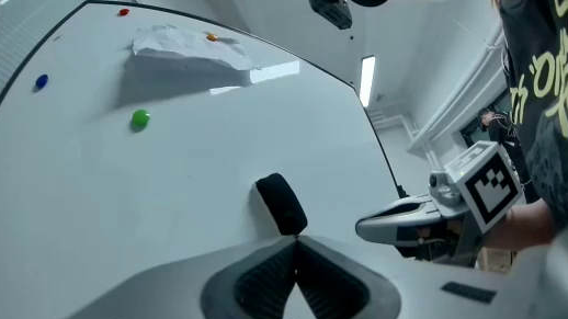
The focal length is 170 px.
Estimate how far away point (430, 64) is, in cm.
236.4
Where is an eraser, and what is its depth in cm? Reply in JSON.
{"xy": [282, 203], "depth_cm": 26.2}
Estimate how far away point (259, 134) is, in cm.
34.1
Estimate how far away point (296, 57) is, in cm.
60.9
